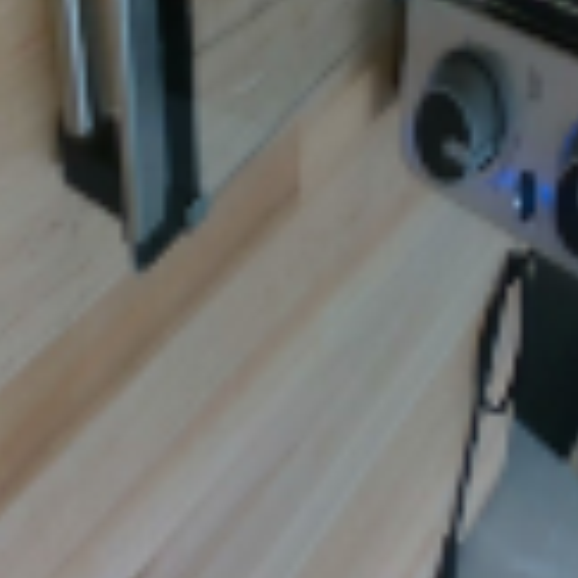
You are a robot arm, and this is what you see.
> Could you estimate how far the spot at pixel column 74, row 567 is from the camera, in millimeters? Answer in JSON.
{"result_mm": 341}
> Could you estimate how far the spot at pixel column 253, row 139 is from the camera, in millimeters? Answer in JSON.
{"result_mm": 359}
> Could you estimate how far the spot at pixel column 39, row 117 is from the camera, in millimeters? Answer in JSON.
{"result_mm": 275}
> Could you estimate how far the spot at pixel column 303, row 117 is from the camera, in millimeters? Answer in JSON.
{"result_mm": 384}
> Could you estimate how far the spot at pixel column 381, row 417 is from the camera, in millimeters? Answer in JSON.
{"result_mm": 534}
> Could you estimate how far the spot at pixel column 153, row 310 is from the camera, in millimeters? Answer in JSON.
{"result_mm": 340}
